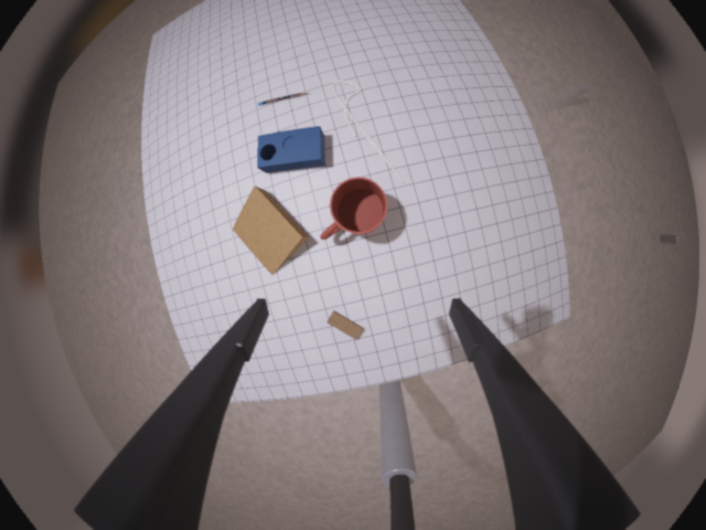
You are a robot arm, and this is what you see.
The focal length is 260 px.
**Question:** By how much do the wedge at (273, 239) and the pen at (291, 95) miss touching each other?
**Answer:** 0.186 m

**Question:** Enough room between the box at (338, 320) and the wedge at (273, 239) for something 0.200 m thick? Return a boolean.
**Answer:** false

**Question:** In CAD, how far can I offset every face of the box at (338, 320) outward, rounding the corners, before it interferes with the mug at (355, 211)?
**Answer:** 0.129 m

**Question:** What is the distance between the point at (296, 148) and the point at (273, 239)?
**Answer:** 0.160 m

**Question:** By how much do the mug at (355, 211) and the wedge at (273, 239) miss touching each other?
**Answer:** 0.028 m

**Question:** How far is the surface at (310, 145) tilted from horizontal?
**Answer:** 0°

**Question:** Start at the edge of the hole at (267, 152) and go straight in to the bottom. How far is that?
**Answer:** 0.038 m

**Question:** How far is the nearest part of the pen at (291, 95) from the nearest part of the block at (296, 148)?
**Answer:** 0.091 m

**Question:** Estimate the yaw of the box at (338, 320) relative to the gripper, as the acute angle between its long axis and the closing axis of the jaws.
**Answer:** 31°

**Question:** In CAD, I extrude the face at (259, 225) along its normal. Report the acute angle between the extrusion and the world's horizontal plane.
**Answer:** 63°

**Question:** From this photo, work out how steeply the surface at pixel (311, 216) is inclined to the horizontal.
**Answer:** 0°

